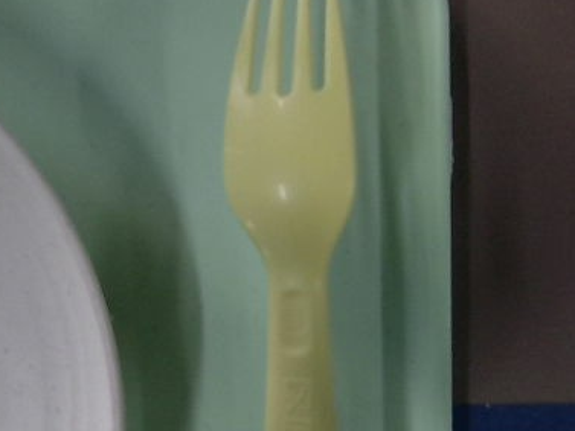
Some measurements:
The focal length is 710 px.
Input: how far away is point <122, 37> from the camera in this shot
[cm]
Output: ~17.5 cm
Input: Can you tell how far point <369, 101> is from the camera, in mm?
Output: ~177 mm
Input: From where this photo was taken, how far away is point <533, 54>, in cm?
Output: ~17.6 cm
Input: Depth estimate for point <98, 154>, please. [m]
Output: ~0.178 m
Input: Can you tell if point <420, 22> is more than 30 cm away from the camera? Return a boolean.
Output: false
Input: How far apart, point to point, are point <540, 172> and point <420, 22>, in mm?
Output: ~48 mm
